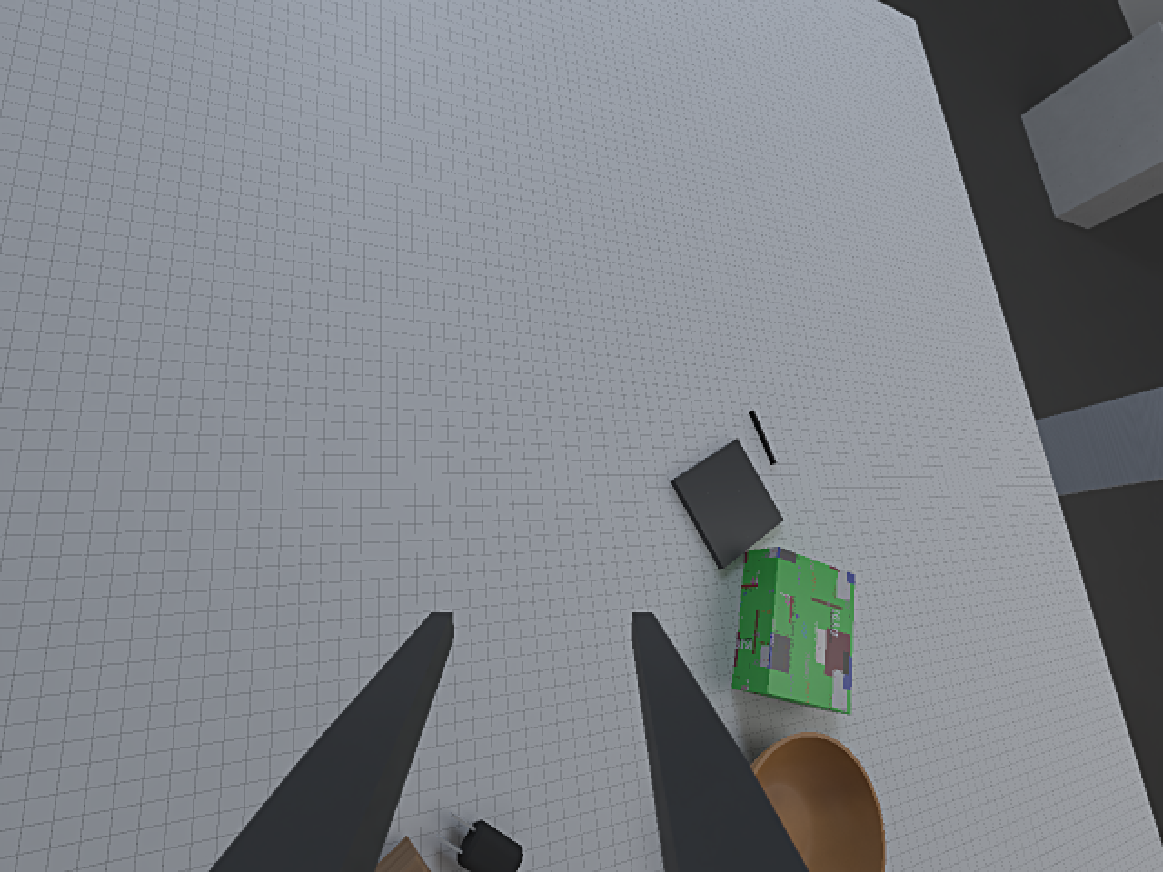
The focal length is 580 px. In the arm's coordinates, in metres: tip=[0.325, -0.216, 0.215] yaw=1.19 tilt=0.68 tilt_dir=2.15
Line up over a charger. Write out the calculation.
Charger: pixel (486, 849)
Going straight down, the gripper lands at: (405, 619)
Error right in the image ≈ 0.053 m
Error up in the image ≈ -0.126 m
Image right, in the arm's axes = (cos(yaw), sin(yaw)) = (cos(1.19), sin(1.19)) = (0.372, 0.928)
Image up, in the arm's axes = (-sin(yaw), cos(yaw)) = (-0.928, 0.372)
Move = error right × image right + error up × image up = 0.053 × (0.372, 0.928) + (-0.126) × (-0.928, 0.372) = (0.137, 0.002) m
Target = tip + move = (0.325, -0.216) + (0.137, 0.002) = (0.462, -0.214) m
Length of the move = √(0.137² + 0.002²) = 0.137 m
Lined up before the move (within 0.02 m)? 0.137 ≥ 0.02, so no
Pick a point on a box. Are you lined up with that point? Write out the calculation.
Box: pixel (795, 631)
Going straight down, the gripper lands at: (405, 619)
Error right in the image ≈ 0.283 m
Error up in the image ≈ -0.008 m
Image right, in the arm's axes = (cos(yaw), sin(yaw)) = (cos(1.19), sin(1.19)) = (0.372, 0.928)
Image up, in the arm's axes = (-sin(yaw), cos(yaw)) = (-0.928, 0.372)
Move = error right × image right + error up × image up = 0.283 × (0.372, 0.928) + (-0.008) × (-0.928, 0.372) = (0.113, 0.260) m
Target = tip + move = (0.325, -0.216) + (0.113, 0.260) = (0.438, 0.044) m
Length of the move = √(0.113² + 0.260²) = 0.283 m
Lined up (within 0.02 m)? 0.283 ≥ 0.02, so no
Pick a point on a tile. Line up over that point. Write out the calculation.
Tile: pixel (727, 502)
Going straight down, the gripper lands at: (405, 619)
Error right in the image ≈ 0.256 m
Error up in the image ≈ 0.095 m
Image right, in the arm's axes = (cos(yaw), sin(yaw)) = (cos(1.19), sin(1.19)) = (0.372, 0.928)
Image up, in the arm's axes = (-sin(yaw), cos(yaw)) = (-0.928, 0.372)
Move = error right × image right + error up × image up = 0.256 × (0.372, 0.928) + 0.095 × (-0.928, 0.372) = (0.007, 0.273) m
Target = tip + move = (0.325, -0.216) + (0.007, 0.273) = (0.332, 0.057) m
Length of the move = √(0.007² + 0.273²) = 0.273 m
Lined up before the move (within 0.02 m)? 0.273 ≥ 0.02, so no
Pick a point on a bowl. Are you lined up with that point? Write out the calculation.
Bowl: pixel (824, 803)
Going straight down, the gripper lands at: (405, 619)
Error right in the image ≈ 0.326 m
Error up in the image ≈ -0.137 m
Image right, in the arm's axes = (cos(yaw), sin(yaw)) = (cos(1.19), sin(1.19)) = (0.372, 0.928)
Image up, in the arm's axes = (-sin(yaw), cos(yaw)) = (-0.928, 0.372)
Move = error right × image right + error up × image up = 0.326 × (0.372, 0.928) + (-0.137) × (-0.928, 0.372) = (0.248, 0.252) m
Target = tip + move = (0.325, -0.216) + (0.248, 0.252) = (0.573, 0.036) m
Length of the move = √(0.248² + 0.252²) = 0.354 m
Lined up (within 0.02 m)? 0.354 ≥ 0.02, so no
